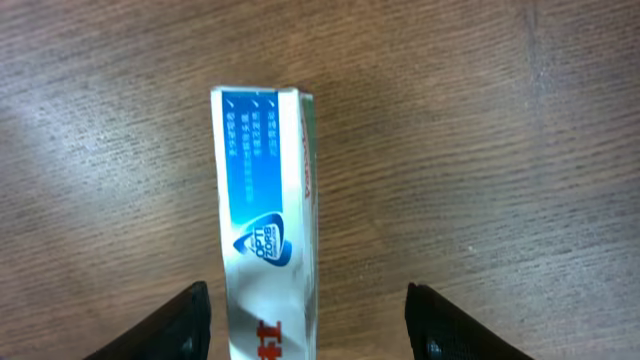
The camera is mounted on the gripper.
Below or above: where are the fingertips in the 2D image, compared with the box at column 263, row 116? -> below
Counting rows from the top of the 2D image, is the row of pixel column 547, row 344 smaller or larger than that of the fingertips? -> larger
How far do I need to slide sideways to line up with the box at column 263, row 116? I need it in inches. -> left 0.5 inches
